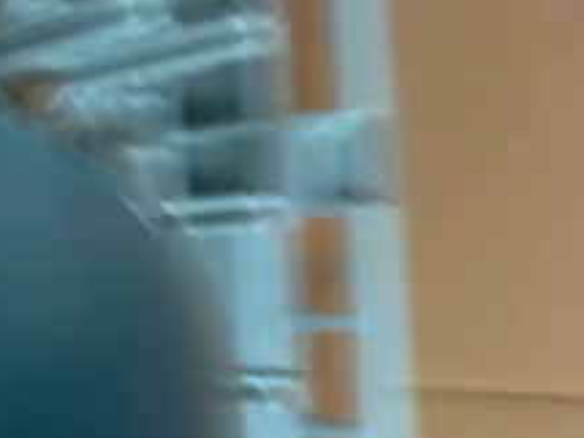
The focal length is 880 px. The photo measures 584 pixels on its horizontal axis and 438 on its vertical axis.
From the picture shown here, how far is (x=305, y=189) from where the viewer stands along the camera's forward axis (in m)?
0.313

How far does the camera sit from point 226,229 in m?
0.310

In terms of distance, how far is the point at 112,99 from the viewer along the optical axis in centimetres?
30.4

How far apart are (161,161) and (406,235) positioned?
22.2cm

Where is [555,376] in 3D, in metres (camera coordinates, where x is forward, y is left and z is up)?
(0.474, -0.128, -0.080)

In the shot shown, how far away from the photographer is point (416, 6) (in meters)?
0.495

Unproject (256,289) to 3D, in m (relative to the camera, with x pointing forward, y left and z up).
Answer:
(0.311, 0.013, -0.025)

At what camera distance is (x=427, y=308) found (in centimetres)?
50.8

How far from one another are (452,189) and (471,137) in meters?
0.029

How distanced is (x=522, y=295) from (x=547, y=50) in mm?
121

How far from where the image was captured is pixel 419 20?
49.5cm

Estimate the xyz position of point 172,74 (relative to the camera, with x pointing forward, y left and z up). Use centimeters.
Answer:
(31.0, 4.3, 5.0)

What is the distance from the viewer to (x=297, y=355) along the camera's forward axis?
12.41 inches

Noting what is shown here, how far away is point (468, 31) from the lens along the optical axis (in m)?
0.483

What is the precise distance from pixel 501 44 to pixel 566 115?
0.048 meters

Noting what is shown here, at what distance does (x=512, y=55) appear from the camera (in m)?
0.473
